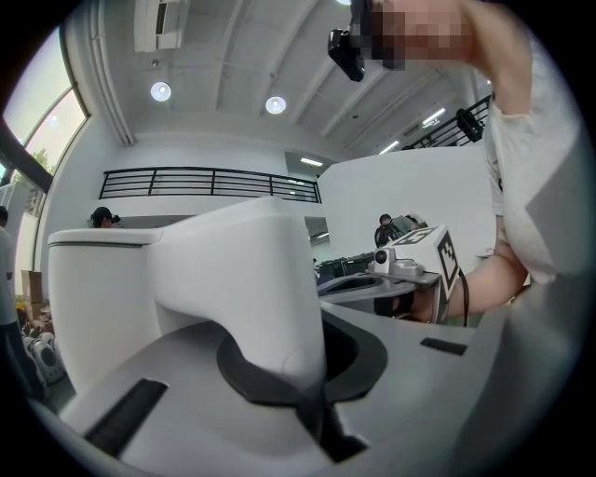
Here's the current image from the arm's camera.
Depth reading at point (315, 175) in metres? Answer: 5.25 m
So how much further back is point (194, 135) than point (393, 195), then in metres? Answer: 0.68 m
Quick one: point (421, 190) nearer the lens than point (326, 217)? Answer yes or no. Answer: yes
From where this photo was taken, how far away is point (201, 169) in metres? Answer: 3.27 m
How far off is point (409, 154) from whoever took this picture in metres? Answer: 2.19 m
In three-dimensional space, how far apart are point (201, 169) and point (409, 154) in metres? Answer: 5.10 m
